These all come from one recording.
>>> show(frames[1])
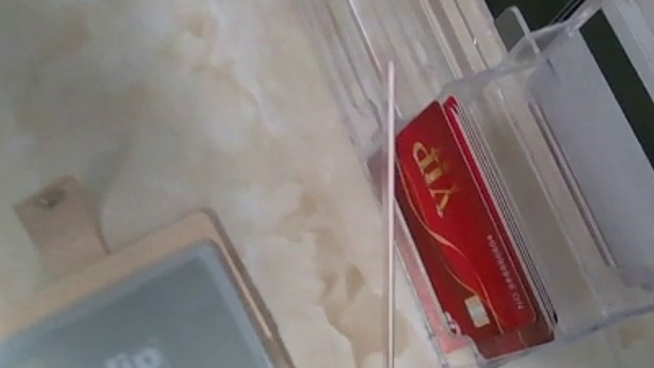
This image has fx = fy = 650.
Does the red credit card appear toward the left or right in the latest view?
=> right
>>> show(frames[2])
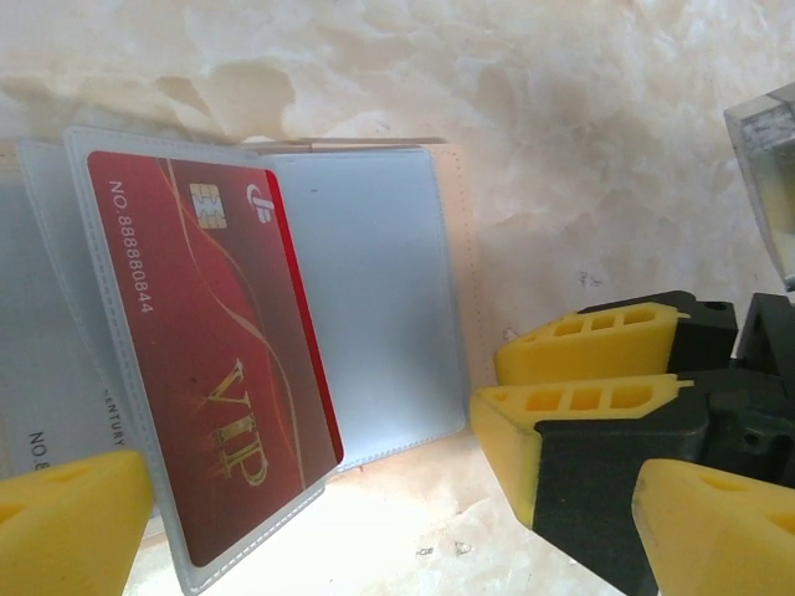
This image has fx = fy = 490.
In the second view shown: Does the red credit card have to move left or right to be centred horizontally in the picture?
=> right
